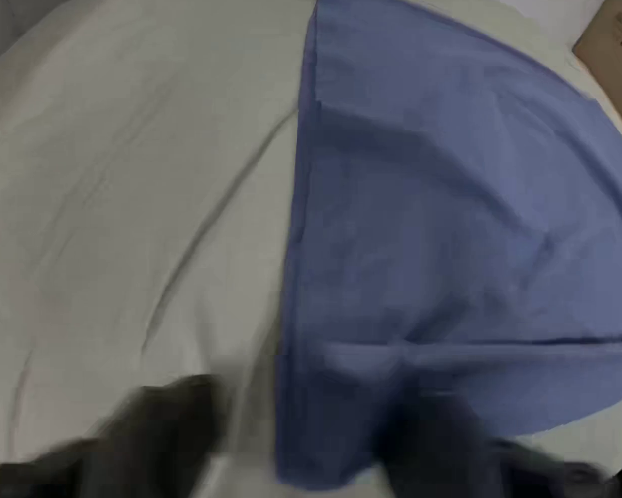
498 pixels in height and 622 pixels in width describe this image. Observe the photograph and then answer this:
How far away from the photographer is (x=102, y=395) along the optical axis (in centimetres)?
9.4

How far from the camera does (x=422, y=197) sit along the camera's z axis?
157 mm

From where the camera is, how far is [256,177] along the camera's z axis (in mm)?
145

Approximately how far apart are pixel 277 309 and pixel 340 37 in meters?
0.241

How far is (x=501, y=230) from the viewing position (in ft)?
0.516

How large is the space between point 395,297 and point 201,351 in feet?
0.301

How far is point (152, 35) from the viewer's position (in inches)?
7.64

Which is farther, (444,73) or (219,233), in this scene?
(444,73)

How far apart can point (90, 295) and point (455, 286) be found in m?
0.184

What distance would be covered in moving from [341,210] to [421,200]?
5.0 cm

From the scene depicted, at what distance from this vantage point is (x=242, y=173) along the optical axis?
14.5cm

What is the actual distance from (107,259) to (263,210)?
8.2 centimetres

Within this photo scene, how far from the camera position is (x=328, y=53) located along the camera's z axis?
0.652ft

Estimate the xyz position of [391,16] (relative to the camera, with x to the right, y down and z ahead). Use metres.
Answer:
(0.100, -0.274, 0.258)

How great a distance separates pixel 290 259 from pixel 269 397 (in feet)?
0.206

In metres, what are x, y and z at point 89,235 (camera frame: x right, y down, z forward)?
(-0.115, -0.008, 0.119)

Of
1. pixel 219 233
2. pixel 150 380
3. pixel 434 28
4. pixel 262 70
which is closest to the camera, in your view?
pixel 150 380

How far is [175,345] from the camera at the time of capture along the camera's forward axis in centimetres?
10.9

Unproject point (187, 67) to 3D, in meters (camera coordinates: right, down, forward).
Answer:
(-0.091, -0.139, 0.175)

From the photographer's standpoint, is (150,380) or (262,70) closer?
(150,380)

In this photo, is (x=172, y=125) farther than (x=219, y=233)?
Yes

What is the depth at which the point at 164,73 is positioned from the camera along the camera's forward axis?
0.562ft

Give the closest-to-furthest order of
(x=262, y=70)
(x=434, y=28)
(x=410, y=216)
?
(x=410, y=216), (x=262, y=70), (x=434, y=28)
